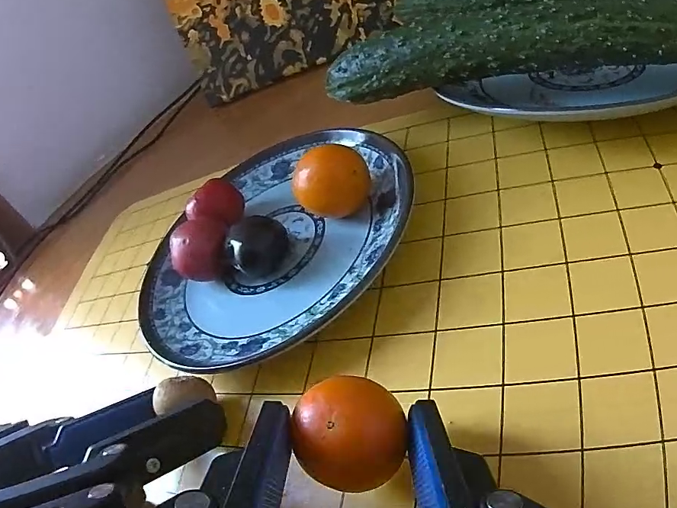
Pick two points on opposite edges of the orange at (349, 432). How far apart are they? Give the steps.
True span ≈ 3.0 cm
Opposite edges: (346, 493), (352, 375)
Apparent span = √((352 - 346)² + (493 - 375)²) = 118 px
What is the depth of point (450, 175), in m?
0.206
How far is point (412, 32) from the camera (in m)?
0.192
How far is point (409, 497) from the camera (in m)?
0.127
